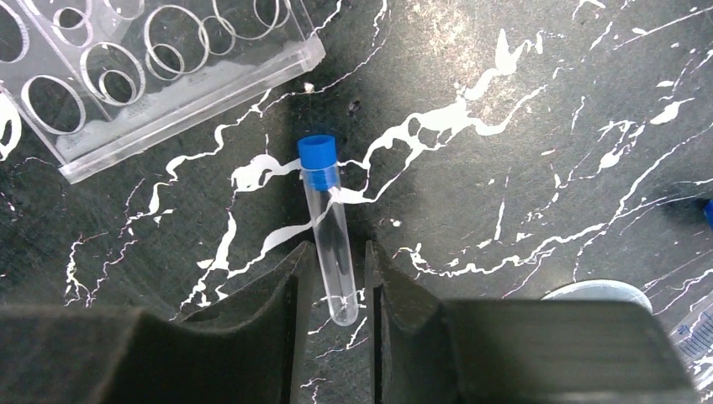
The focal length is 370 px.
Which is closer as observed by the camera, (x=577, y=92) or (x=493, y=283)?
(x=577, y=92)

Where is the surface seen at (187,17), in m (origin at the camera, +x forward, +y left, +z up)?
(0.109, 0.051, 0.057)

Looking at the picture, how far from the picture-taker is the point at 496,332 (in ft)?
0.106

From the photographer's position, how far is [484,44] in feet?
0.377

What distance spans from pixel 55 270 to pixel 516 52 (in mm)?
203

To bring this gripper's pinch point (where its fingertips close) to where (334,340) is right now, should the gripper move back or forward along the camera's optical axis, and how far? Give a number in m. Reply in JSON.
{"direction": "forward", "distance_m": 0.028}

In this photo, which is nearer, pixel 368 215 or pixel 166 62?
pixel 166 62

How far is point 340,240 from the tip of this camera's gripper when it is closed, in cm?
0.7

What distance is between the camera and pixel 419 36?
0.114 metres

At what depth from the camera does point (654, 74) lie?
11.9cm

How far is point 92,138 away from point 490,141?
13.2 centimetres

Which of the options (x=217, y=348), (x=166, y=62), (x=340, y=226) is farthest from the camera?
(x=340, y=226)

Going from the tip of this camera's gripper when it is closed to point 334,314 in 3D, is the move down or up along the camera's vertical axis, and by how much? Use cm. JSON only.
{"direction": "down", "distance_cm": 3.1}

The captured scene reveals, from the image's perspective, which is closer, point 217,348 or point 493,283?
point 217,348

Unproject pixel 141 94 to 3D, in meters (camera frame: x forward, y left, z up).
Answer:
(0.119, 0.071, 0.036)

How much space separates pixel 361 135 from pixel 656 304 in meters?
0.158

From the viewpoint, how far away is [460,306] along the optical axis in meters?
0.034

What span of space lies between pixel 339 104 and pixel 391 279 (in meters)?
0.061

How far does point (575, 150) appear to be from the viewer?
131 mm

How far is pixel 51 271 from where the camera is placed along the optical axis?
6.23 inches

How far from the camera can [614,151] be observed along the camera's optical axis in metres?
0.131

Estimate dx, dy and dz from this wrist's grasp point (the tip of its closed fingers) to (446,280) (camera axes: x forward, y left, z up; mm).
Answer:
(10, -47, -15)

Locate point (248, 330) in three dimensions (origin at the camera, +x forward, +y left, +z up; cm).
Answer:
(5.9, 1.8, -2.0)

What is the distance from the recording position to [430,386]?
0.143ft

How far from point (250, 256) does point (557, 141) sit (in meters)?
0.127

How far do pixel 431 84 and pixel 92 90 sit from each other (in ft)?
0.368

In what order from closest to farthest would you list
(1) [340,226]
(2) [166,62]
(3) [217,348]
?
(3) [217,348] → (2) [166,62] → (1) [340,226]
